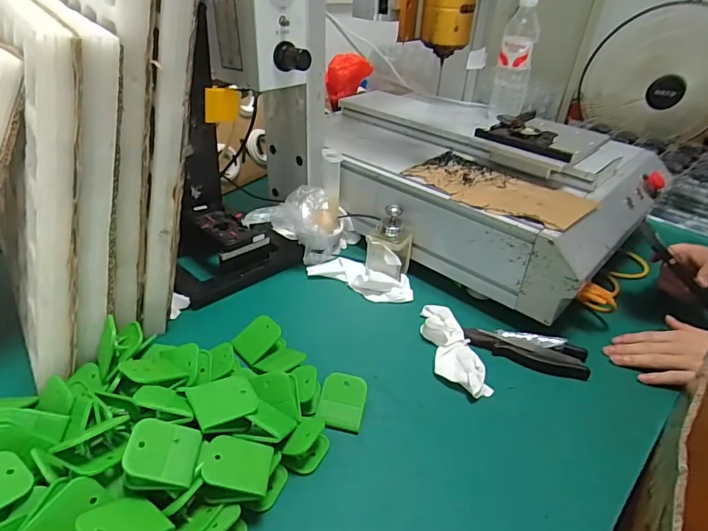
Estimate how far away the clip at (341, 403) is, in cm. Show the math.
Edge pixels: (348, 374), (336, 429)
Real size ≈ 5.9 cm
Size in the image = sqrt((348 - 336)^2 + (429 - 374)^2) = 56 px
Focal length ≈ 460 px
Depth = focal length * real size / size in the image = 460 * 5.9 / 56 = 48.5 cm
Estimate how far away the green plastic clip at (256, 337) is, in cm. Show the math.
Edge pixels: (239, 356), (276, 322)
Real size ≈ 6.0 cm
Size in the image = sqrt((276 - 239)^2 + (356 - 322)^2) = 50 px
Depth = focal length * real size / size in the image = 460 * 6.0 / 50 = 55.2 cm
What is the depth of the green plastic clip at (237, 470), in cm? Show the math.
Edge pixels: (203, 457), (270, 473)
Real size ≈ 5.9 cm
Size in the image = sqrt((270 - 203)^2 + (473 - 457)^2) = 69 px
Depth = focal length * real size / size in the image = 460 * 5.9 / 69 = 39.3 cm
